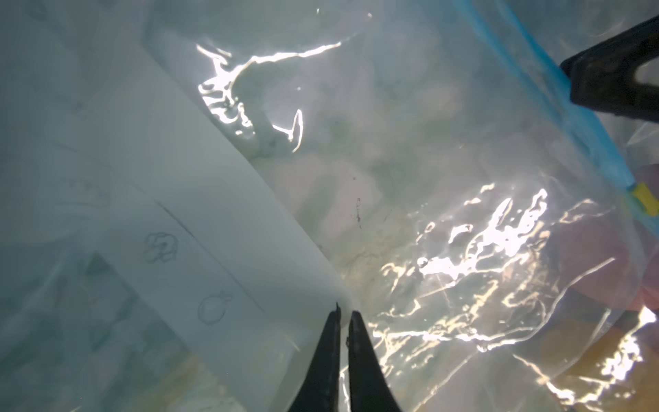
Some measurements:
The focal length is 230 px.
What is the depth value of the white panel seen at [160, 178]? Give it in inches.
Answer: Approx. 3.5 in.
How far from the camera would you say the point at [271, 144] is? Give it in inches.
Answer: Approx. 4.1 in.
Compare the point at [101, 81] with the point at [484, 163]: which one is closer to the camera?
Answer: The point at [101, 81].
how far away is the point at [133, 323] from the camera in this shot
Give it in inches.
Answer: Approx. 3.7 in.
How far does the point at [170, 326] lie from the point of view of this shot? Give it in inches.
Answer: Approx. 3.9 in.
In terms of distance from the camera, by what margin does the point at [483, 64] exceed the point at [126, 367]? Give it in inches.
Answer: Approx. 1.7 in.
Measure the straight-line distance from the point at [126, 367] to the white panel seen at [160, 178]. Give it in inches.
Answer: Approx. 3.0 in.
